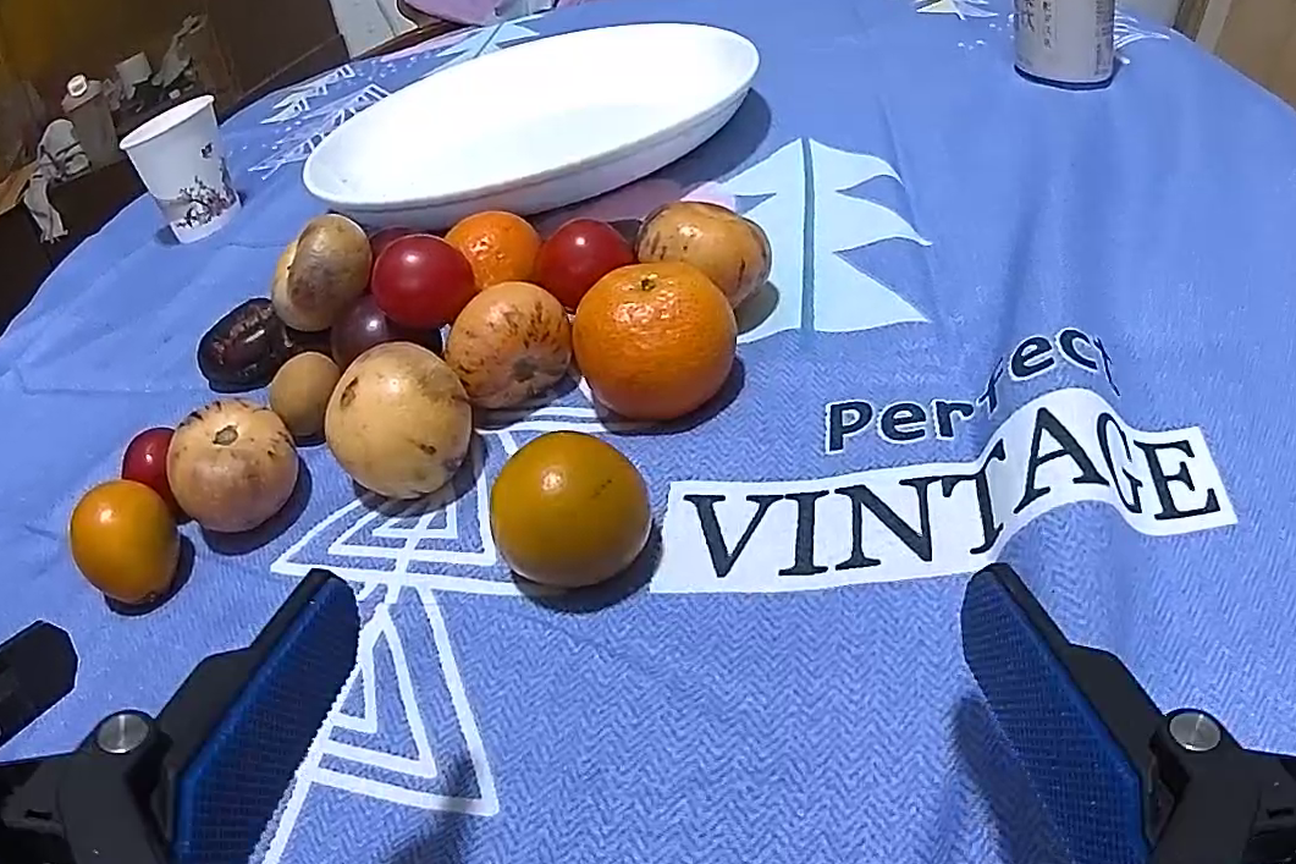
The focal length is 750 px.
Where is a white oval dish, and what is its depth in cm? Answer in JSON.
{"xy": [552, 121], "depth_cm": 43.1}
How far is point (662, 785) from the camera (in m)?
0.13
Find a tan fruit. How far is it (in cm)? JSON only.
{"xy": [512, 336], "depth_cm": 21.9}
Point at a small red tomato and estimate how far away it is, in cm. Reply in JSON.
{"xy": [586, 248], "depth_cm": 23.6}
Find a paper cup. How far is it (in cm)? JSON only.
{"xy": [180, 159], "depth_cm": 40.1}
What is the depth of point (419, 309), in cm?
22.1
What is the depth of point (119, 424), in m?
0.27
